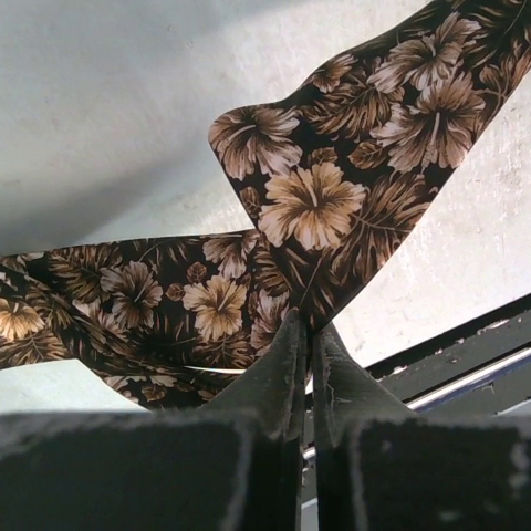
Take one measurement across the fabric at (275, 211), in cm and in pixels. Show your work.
Real span ~ 6.7 cm
Edge pixels: (234, 111), (323, 325)
Span in pixels = sqrt((323 - 234)**2 + (325 - 111)**2) = 232 px
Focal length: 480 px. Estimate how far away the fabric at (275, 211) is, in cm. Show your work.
Depth = focal length * real span / span in pixels = 480 * 6.7 / 232 = 13.9 cm
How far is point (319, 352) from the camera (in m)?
0.106
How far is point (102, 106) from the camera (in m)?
0.176
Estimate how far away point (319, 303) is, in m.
0.127
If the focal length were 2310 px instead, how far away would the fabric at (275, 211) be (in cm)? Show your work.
Depth = focal length * real span / span in pixels = 2310 * 6.7 / 232 = 66.7 cm
